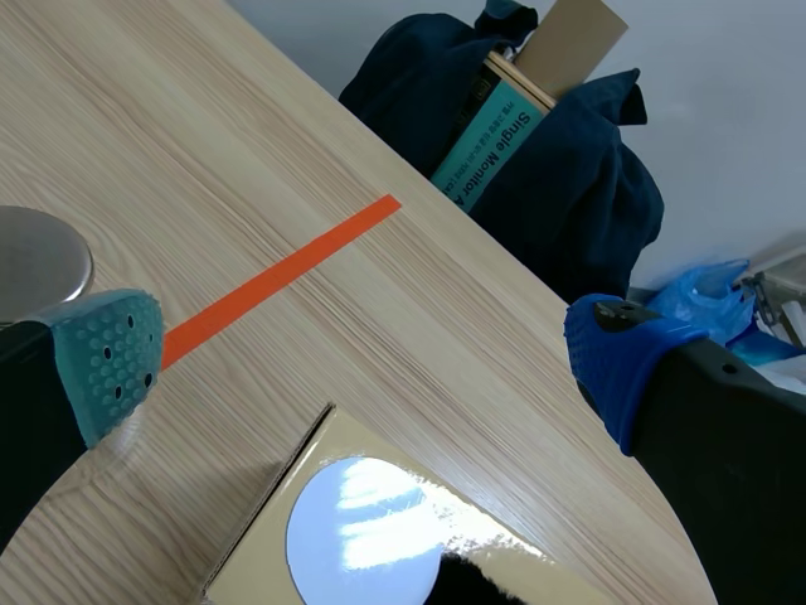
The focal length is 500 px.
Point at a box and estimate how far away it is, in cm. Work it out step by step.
Position in the image: (510, 97)
Edge pixels: (484, 64), (543, 115)
Size in the image = √((543 − 484)² + (115 − 64)²) = 78 px
True size ≈ 8.5 cm
Distance = focal length × true size / size in the image = 500 × 8.5 / 78 = 54.5 cm
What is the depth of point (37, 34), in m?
0.429
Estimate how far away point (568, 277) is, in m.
0.622
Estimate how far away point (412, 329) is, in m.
0.422
